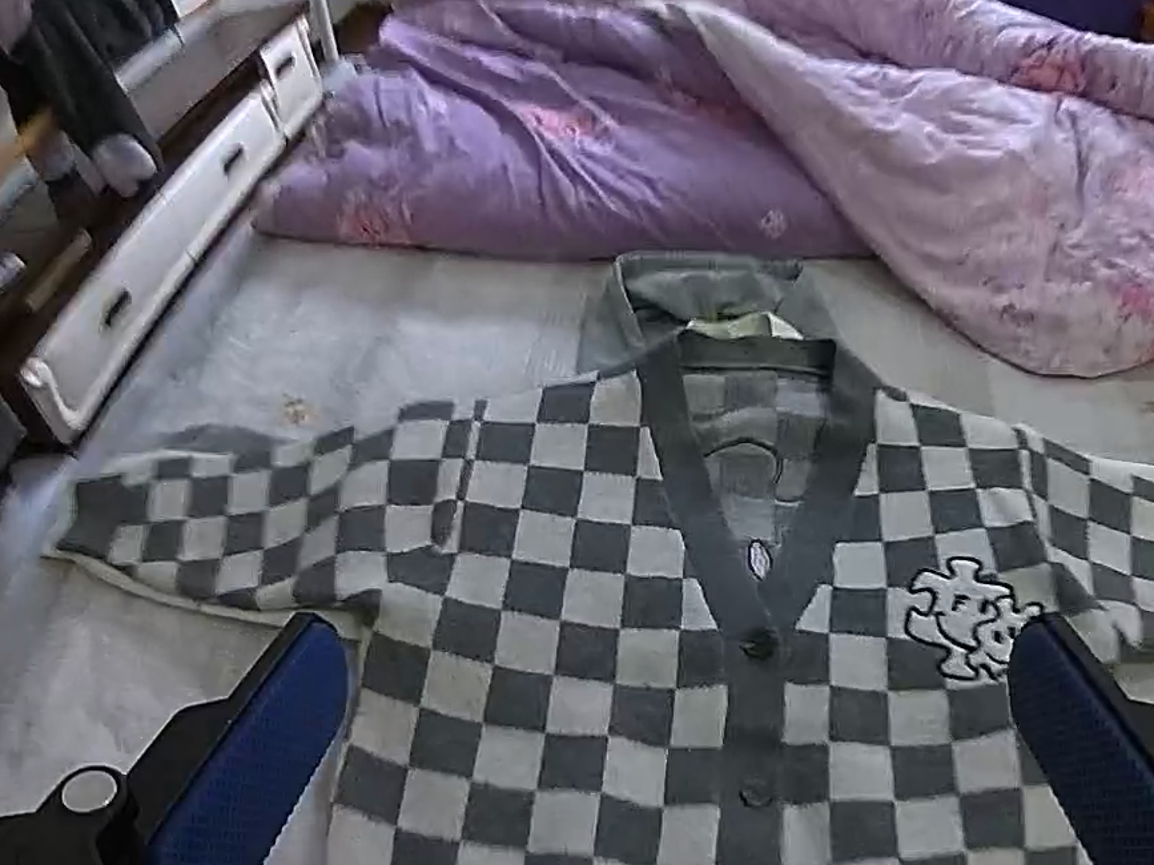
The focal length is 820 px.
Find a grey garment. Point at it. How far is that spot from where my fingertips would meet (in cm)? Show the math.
Where the fingertips would meet: pixel (688, 616), depth ~ 12.9 cm
Grey garment: pixel (648, 297), depth ~ 86.4 cm
Ahead = object depth - fingertip depth = 86.4 - 12.9 = 73.5 cm
Right of the fingertips ~ -3.6 cm
Down from the fingertips ~ -13.5 cm
Straight-line distance = sqrt(ahead**2 + right**2 + down**2) = sqrt(73.5**2 + (-3.6)**2 + (-13.5)**2) = 74.8 cm
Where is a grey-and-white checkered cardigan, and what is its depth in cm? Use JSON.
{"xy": [700, 849], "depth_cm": 47.9}
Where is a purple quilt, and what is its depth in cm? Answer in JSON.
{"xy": [1092, 206], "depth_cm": 85.7}
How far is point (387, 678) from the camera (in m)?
0.55
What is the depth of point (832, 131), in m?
0.91
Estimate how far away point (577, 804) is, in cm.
49.7
